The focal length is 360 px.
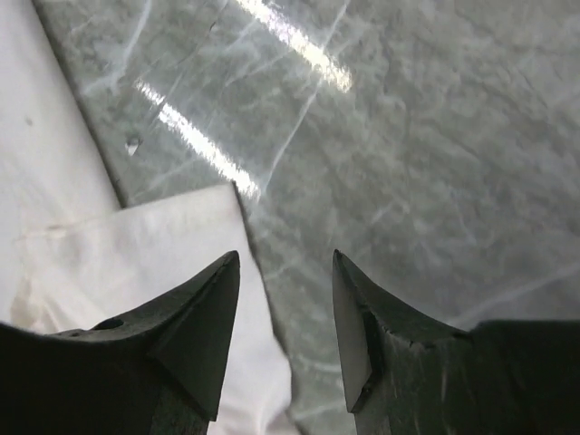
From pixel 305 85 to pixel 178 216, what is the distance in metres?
0.112

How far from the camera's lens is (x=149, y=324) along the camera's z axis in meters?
0.074

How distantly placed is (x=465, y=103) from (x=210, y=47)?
5.38 inches

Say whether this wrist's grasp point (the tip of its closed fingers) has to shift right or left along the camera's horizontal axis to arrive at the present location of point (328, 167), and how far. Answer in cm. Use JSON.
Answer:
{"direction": "right", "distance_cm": 2.2}

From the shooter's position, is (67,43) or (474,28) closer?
(474,28)

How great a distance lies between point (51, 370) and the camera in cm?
4.3

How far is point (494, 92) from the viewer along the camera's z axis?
167 mm

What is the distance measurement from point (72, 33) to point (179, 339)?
22.3cm

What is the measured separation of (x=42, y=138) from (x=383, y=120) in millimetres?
219

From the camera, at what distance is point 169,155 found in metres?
0.218

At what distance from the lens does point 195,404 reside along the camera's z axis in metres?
0.088

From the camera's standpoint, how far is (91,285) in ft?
0.830

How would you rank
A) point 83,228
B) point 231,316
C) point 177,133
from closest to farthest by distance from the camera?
point 231,316 → point 177,133 → point 83,228

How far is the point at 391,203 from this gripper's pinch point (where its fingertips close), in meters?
0.075

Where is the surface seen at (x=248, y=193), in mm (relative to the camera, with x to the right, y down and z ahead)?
(-29, -13, 211)

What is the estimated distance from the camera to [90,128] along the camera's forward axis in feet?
0.746

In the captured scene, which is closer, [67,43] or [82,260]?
[67,43]

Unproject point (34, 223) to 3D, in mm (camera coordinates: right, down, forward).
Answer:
(-188, 6, 253)

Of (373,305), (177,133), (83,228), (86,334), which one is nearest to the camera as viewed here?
(86,334)

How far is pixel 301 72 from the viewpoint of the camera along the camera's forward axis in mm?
187

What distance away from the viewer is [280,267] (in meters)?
0.219

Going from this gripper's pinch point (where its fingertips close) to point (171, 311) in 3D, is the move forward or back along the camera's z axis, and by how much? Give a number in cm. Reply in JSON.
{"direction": "back", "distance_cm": 6.5}

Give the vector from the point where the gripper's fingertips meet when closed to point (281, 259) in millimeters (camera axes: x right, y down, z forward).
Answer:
(-4, 8, 68)

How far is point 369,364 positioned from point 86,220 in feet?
0.765

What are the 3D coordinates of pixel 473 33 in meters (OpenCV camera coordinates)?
(0.081, -0.084, 0.163)

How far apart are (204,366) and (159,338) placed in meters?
0.035

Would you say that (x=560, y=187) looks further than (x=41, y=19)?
No
